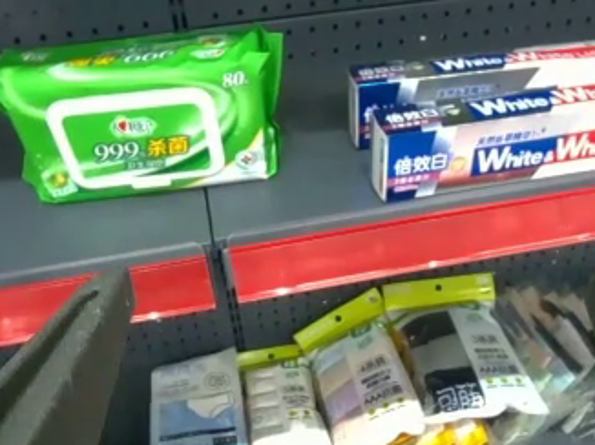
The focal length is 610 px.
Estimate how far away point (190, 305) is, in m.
0.428
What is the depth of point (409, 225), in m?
0.429
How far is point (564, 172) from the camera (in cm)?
45.2
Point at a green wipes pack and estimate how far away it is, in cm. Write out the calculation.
Position in the image: (139, 113)
Edge pixels: (16, 129), (274, 102)
Size in the image = sqrt((274 - 16)^2 + (129 - 102)^2) = 259 px
Actual size: about 18.2 cm
Depth = focal length * actual size / size in the image = 610 * 18.2 / 259 = 42.9 cm
